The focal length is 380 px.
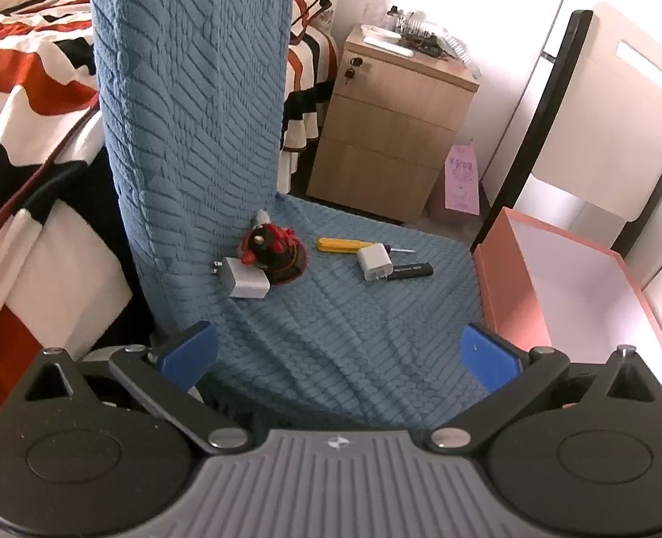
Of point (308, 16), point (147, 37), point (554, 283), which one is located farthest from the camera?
point (308, 16)

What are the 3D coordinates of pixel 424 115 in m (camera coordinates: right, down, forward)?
(0.269, -0.440, 1.016)

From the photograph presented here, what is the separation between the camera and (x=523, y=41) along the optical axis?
3.690ft

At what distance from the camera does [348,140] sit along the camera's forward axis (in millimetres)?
1102

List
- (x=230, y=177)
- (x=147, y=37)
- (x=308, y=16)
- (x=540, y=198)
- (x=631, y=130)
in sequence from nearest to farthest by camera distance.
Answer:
(x=147, y=37), (x=230, y=177), (x=631, y=130), (x=308, y=16), (x=540, y=198)

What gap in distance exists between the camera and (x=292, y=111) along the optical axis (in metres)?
0.783

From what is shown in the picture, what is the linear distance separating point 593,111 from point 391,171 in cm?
73.6

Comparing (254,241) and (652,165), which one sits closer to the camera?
(254,241)

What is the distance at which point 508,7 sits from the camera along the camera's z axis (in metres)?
1.046

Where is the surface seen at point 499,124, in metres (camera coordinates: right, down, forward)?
(0.699, -0.587, 1.385)

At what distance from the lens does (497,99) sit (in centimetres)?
131.1

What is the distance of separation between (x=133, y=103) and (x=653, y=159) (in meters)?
0.788

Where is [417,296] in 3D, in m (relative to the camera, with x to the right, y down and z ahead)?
(0.125, 0.041, 0.547)

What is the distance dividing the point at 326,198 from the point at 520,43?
0.968 metres

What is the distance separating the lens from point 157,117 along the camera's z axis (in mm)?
222

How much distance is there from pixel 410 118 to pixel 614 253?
2.229ft

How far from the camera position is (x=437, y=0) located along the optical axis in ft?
3.553

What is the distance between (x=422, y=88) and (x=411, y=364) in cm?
80.9

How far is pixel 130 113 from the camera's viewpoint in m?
0.200

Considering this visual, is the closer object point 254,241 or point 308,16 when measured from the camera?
point 254,241

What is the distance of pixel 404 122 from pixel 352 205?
0.342 meters

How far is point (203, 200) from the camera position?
358 mm

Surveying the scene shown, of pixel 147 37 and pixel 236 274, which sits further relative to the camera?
pixel 236 274
